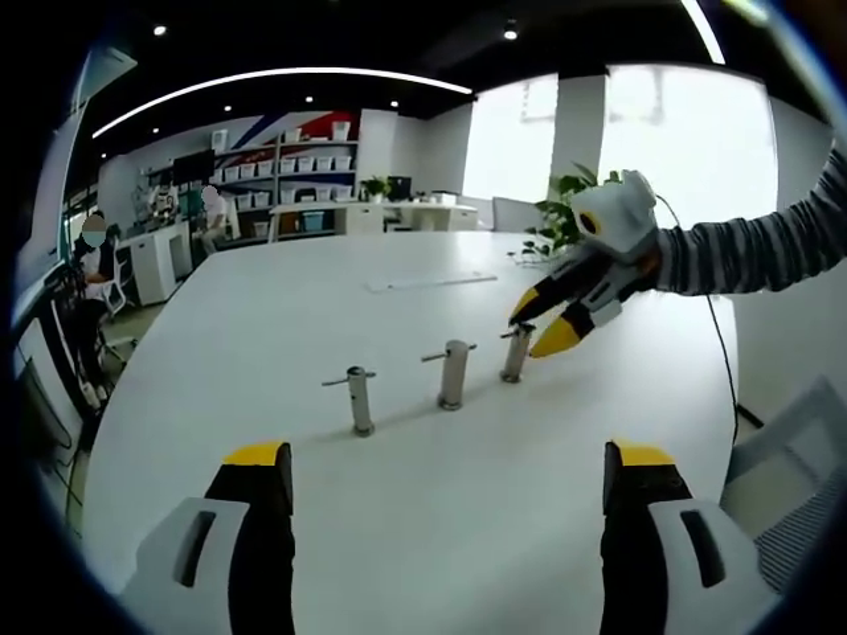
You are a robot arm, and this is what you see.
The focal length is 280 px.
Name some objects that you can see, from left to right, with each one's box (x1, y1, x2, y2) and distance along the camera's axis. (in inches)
white desk: [83, 232, 735, 635]; 6.7 in
white storage bin: [236, 193, 253, 212]; 146.3 in
white storage bin: [240, 163, 255, 179]; 139.3 in
white storage bin: [253, 192, 270, 208]; 153.0 in
white desk: [269, 201, 478, 243]; 104.8 in
white storage bin: [298, 156, 315, 172]; 155.8 in
white storage bin: [316, 187, 334, 202]; 173.6 in
white storage bin: [332, 122, 351, 142]; 159.9 in
white storage bin: [334, 185, 352, 201]; 178.8 in
white storage bin: [335, 156, 352, 171]; 170.9 in
green potted plant: [361, 176, 390, 204]; 120.4 in
white office chair: [492, 197, 544, 233]; 66.3 in
green potted plant: [521, 161, 621, 259]; 31.0 in

